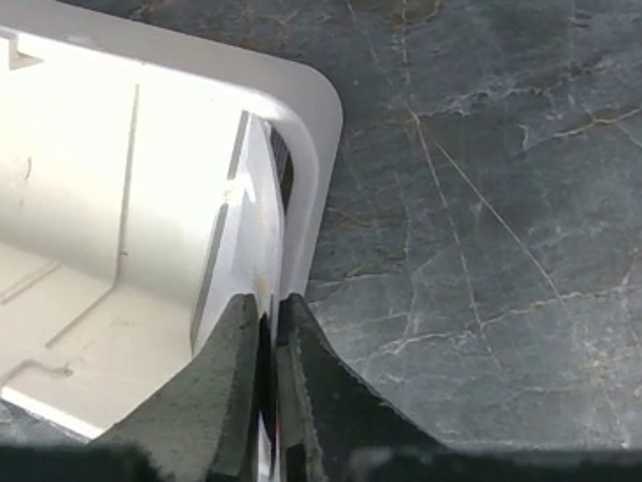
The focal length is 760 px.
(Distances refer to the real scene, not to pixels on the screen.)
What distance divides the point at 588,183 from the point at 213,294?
0.371ft

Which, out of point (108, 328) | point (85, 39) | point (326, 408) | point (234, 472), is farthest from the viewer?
point (108, 328)

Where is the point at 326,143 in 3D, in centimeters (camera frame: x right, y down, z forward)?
(0.1, -2.4, 18.6)

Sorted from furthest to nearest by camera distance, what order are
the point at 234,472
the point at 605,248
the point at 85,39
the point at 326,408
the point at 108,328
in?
the point at 108,328 > the point at 605,248 > the point at 85,39 > the point at 326,408 > the point at 234,472

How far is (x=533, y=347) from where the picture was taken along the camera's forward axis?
0.212 metres

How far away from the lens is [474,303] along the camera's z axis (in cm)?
21.2

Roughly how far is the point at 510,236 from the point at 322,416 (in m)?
0.127

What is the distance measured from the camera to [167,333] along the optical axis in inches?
9.11

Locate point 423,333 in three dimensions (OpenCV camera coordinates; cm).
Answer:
(2.9, 2.6, 22.1)

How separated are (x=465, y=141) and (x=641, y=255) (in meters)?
0.052

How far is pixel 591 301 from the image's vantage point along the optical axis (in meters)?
0.202

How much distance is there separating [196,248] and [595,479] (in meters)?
0.203

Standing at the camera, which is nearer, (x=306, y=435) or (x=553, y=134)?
(x=306, y=435)

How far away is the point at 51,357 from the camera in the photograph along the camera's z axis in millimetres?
212

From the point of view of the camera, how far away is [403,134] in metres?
0.202

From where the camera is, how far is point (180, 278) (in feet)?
0.777

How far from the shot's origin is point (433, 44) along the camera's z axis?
0.628 feet

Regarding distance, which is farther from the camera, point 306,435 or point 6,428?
point 6,428

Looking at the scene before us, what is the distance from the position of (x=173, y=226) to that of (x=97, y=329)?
0.039 metres

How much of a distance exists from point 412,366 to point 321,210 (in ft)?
0.177

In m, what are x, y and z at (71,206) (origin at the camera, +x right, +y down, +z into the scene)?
(-0.080, -0.011, 0.239)

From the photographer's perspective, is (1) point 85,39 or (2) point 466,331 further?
(2) point 466,331

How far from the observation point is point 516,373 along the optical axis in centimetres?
21.6
